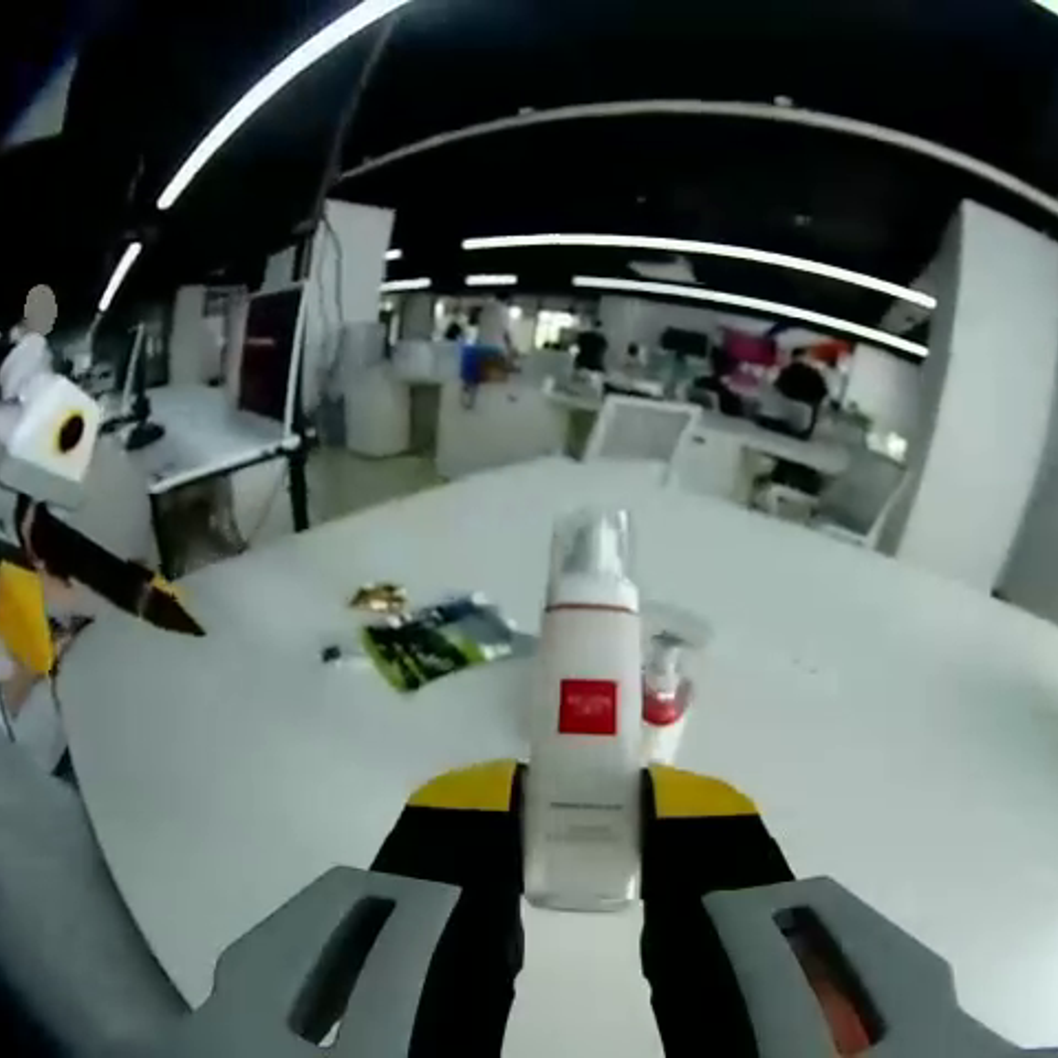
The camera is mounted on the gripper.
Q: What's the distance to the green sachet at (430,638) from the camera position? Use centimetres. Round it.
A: I'd say 45 centimetres.
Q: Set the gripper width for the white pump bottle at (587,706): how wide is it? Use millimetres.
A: My estimate is 26 millimetres.
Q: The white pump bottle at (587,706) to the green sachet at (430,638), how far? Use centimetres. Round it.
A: Around 38 centimetres, point to point.
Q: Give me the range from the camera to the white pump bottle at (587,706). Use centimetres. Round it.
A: That's 11 centimetres.
